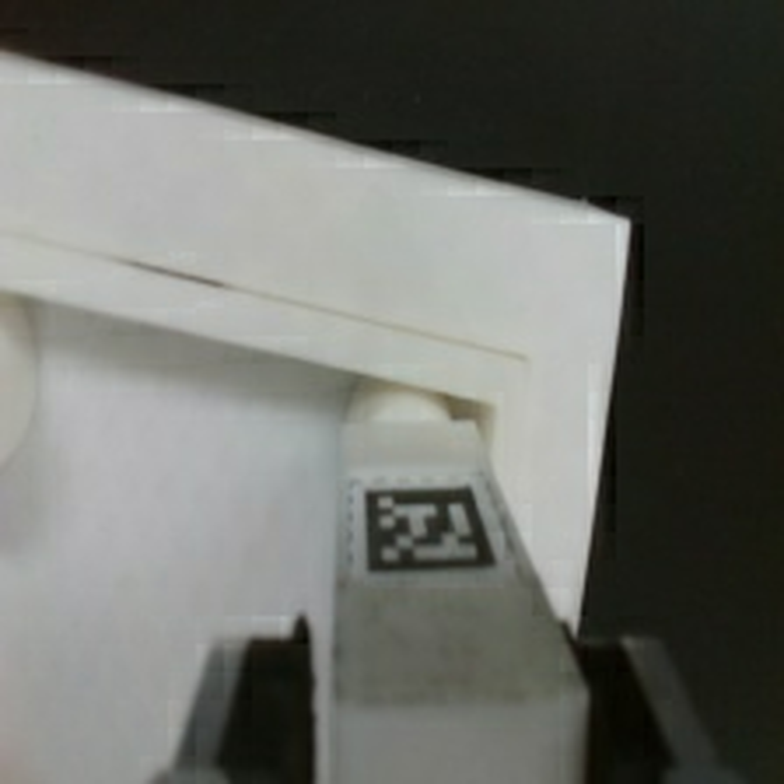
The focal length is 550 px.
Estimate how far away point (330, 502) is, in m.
0.159
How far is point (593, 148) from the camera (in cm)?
15.0
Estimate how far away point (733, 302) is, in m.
0.158
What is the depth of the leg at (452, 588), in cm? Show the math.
Actual span ≈ 2.7 cm
Edges: (337, 588), (540, 588)
Span in pixels = 540 - 337 = 203 px
Depth = focal length · actual span / span in pixels = 550 · 2.7 / 203 = 7.3 cm
